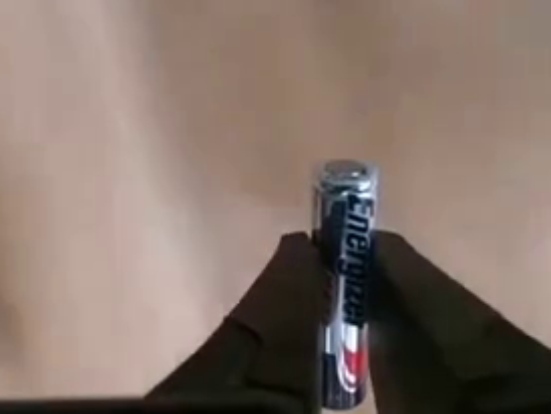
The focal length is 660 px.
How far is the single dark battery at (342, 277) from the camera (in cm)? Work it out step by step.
Actual span ≈ 3.8 cm
Opposite edges: (336, 411), (348, 162)
Apparent span = √((348 − 336)² + (411 − 162)²) = 249 px
Depth = focal length × actual span / apparent span = 660 × 3.8 / 249 = 10.1 cm
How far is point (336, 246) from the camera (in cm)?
9.8
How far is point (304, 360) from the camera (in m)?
0.065
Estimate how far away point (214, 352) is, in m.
0.066
